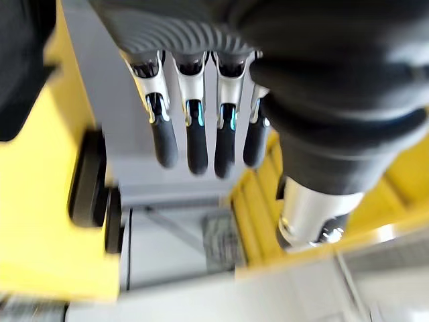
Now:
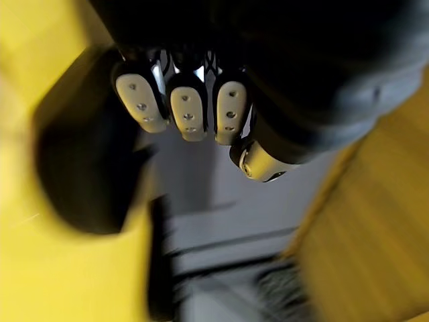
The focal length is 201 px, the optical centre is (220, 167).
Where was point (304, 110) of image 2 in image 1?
on the gripper
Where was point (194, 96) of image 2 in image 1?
moved
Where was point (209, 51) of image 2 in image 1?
on the gripper
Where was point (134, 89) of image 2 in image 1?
moved
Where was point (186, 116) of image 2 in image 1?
moved
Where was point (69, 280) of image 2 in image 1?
out of view
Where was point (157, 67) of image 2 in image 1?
on the gripper
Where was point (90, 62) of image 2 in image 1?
out of view
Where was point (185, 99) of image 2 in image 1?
moved
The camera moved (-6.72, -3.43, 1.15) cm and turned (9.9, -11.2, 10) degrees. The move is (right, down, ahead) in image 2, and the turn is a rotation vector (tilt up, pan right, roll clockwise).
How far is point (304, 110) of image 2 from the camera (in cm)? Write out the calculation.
Match in image 1: it moves with the camera, so can't triangulate
Estimated depth ≈ 6.1 cm
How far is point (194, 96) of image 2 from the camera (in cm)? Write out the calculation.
Match in image 1: it moved, so can't triangulate
Estimated depth ≈ 8.4 cm
